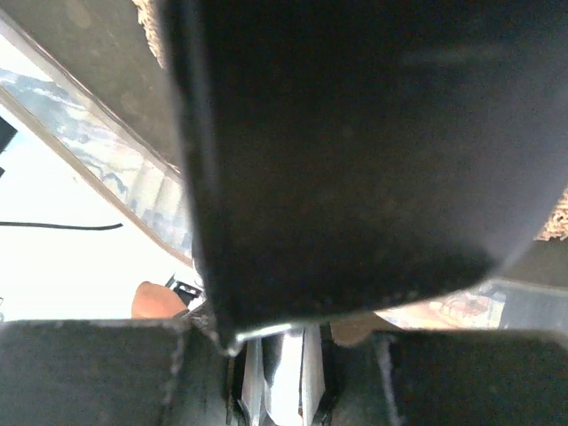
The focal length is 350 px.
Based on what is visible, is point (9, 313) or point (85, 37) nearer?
point (85, 37)

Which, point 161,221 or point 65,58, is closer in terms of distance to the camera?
point 65,58

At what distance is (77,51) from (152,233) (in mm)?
92

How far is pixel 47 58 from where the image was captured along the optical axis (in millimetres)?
143

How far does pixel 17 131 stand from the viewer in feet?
1.317

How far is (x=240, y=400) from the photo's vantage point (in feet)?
0.216

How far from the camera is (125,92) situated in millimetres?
175

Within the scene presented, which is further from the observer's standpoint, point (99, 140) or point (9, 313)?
point (9, 313)

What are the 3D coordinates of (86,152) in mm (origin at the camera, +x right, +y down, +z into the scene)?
(-92, -28, 157)

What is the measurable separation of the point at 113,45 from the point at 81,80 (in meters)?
0.025

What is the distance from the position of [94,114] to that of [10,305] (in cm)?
91.4

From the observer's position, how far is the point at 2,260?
0.772m

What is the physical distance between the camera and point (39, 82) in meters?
0.141

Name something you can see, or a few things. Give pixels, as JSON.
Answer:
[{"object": "scoop", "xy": [355, 150]}]

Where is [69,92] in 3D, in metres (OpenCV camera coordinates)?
(-0.096, -0.053, 0.152)

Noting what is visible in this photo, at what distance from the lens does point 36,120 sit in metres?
0.139

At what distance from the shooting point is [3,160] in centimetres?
41.6

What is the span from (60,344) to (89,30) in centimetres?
16.9
